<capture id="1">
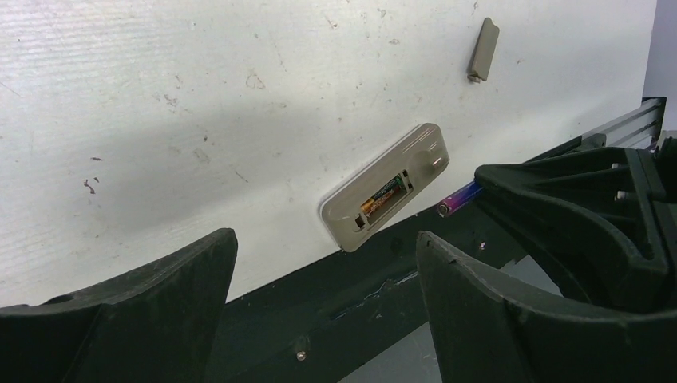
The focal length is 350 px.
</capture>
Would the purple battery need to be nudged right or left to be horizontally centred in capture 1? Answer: Left
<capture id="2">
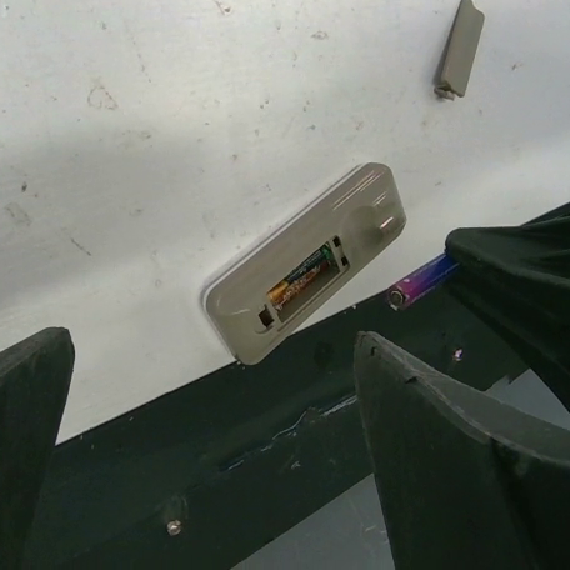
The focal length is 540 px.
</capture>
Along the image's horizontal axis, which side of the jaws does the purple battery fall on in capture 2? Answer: Right
